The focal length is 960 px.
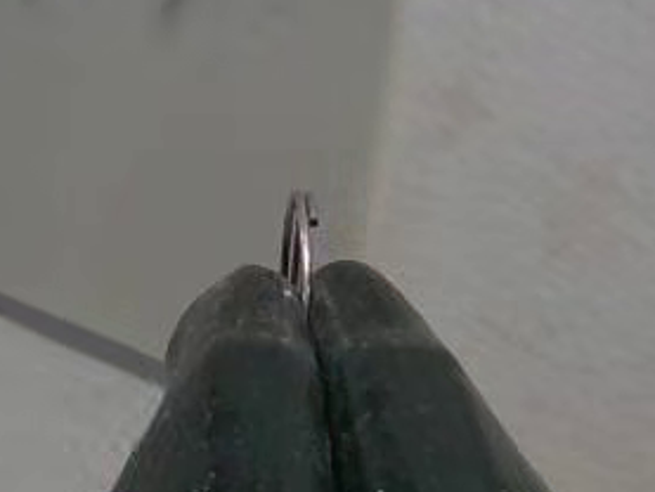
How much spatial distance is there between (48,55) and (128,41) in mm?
39

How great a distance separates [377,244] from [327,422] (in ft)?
0.688

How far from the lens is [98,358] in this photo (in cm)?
34.9

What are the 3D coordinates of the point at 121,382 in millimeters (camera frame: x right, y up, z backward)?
(-76, -50, -345)

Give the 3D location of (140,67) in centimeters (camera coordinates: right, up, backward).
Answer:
(-6.2, 5.8, -31.2)

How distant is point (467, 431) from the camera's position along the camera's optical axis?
0.070 metres

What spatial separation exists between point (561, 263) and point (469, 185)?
0.104ft

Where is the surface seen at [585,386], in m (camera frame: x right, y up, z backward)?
(0.066, -0.037, -0.259)

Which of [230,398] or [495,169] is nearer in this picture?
[230,398]

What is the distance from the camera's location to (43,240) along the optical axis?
0.351 meters

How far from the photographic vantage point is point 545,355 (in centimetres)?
26.3

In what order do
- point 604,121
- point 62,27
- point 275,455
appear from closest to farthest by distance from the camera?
point 275,455 < point 604,121 < point 62,27

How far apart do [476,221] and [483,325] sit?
0.029 metres

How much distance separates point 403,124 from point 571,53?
49 mm

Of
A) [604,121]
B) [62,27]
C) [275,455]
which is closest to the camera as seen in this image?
[275,455]

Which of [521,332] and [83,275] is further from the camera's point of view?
[83,275]

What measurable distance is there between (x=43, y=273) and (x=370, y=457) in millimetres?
308

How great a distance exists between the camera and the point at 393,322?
0.083m

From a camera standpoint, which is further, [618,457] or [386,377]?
[618,457]

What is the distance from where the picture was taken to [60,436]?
368 millimetres

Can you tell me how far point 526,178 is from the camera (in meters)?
0.257

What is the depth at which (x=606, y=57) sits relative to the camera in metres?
0.242

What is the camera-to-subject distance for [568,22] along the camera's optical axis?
245 mm
